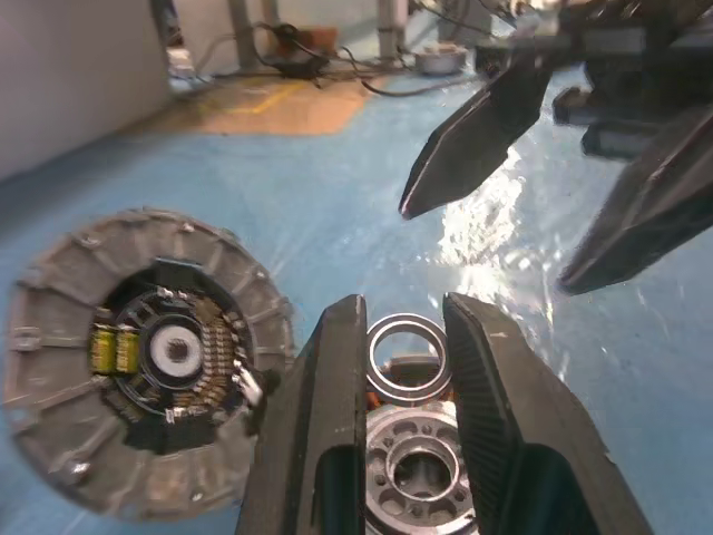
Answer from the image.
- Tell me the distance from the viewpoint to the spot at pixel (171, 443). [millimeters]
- ~123 mm
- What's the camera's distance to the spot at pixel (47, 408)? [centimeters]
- ~10.5 cm
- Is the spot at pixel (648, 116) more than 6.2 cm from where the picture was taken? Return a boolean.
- true
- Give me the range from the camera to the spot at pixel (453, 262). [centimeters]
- ~28.8 cm
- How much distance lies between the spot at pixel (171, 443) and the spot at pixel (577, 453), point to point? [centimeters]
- ~10.6 cm
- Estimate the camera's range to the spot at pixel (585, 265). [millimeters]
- ~103 mm
